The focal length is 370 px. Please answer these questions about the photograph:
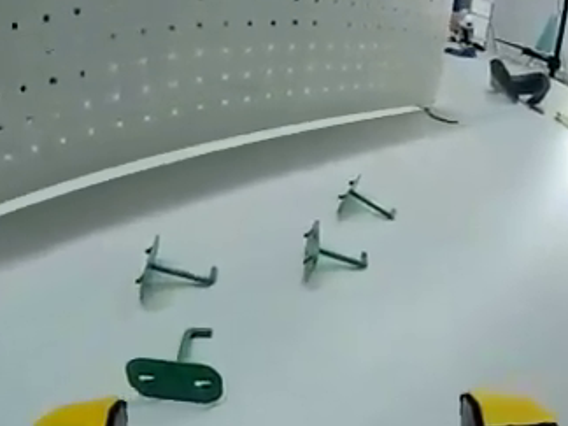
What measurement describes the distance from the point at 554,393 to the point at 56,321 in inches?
11.62

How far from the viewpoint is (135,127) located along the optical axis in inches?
11.99

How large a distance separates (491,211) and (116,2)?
373 mm

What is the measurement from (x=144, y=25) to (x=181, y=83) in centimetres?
6.5

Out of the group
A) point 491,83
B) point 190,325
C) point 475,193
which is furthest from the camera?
point 491,83

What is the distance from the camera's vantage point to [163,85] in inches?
11.82

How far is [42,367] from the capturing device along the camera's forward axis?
0.154m

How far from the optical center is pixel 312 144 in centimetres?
39.5

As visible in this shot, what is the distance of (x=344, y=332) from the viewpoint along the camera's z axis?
0.639 feet

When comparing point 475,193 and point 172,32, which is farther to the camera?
point 475,193

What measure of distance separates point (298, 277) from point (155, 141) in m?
0.191

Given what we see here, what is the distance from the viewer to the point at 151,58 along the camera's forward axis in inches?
11.04

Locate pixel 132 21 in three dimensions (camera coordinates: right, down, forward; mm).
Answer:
(-122, -155, 253)

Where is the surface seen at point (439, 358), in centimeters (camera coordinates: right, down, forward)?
(8.5, 7.9, 18.0)

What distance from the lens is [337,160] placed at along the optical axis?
14.51 inches

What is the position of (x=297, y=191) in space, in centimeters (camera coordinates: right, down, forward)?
(1.1, -1.8, 31.2)

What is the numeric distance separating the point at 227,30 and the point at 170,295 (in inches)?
9.30

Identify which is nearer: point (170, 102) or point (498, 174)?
point (170, 102)

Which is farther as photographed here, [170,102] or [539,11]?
[539,11]

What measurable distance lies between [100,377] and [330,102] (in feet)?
1.234

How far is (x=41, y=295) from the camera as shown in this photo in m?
0.195

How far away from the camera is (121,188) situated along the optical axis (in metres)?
0.300

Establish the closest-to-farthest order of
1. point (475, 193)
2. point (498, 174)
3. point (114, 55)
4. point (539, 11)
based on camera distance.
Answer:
point (114, 55), point (475, 193), point (498, 174), point (539, 11)
